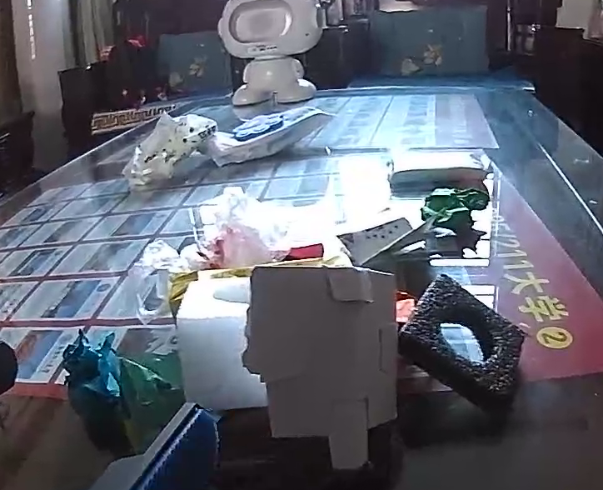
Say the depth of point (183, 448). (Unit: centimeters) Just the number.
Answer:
10.0
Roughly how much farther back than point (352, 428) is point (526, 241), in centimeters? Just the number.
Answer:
21.5
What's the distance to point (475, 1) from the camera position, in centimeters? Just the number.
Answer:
196.8
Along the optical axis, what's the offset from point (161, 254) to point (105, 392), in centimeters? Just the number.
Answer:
-8.3
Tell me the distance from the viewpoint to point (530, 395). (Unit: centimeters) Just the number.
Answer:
25.7
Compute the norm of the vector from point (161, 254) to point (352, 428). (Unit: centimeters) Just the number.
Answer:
19.6
